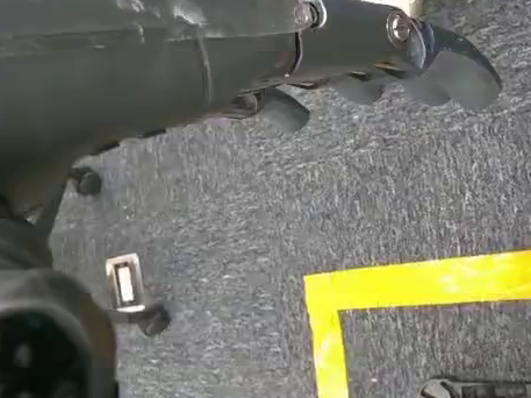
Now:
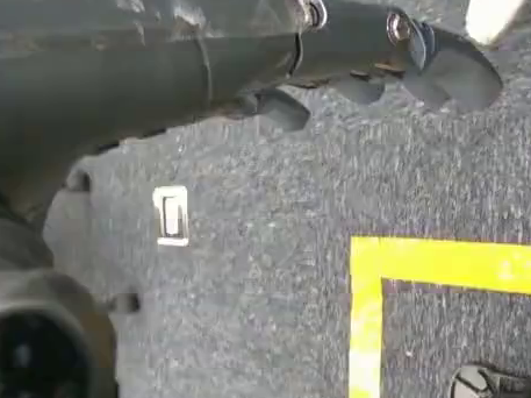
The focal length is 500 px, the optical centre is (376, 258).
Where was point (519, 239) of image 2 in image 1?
[458, 251]
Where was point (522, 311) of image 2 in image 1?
[471, 319]
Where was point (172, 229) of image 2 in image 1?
[128, 297]
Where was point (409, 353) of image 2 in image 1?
[374, 379]
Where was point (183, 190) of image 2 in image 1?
[134, 256]
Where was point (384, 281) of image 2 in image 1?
[340, 313]
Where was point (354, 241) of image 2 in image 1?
[307, 279]
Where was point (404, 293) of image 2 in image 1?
[361, 322]
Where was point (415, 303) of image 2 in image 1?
[373, 329]
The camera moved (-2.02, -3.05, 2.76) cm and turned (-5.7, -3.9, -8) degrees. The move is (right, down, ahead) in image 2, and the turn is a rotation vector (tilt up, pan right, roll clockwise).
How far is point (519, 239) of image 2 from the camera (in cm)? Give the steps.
In image 1: (458, 251)
Lens distortion: small
Corrected for the turn = (458, 251) rotated by (5.7, 3.9, 8) degrees = (498, 215)
Disparity in y = 215 − 239 = -24 px
Pixels from centre = 215 − 258 = -43 px
Depth = (focal length × move down − pixels from centre × move ahead) ÷ disparity = (500 × (-3.05) − (-43) × 2.76) ÷ (-24) = (-1525 − (-118.68)) ÷ (-24) = -1406.32 ÷ (-24) = 58.6 cm
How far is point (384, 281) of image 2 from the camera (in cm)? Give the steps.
In image 1: (340, 313)
Lens distortion: small
Corrected for the turn = (340, 313) rotated by (5.7, 3.9, 8) degrees = (370, 260)
Disparity in y = 260 − 281 = -21 px
Pixels from centre = 260 − 258 = 2 px
Depth = (focal length × move down − pixels from centre × move ahead) ÷ disparity = (500 × (-3.05) − 2 × 2.76) ÷ (-21) = (-1525 − 5.52) ÷ (-21) = -1530.52 ÷ (-21) = 72.9 cm
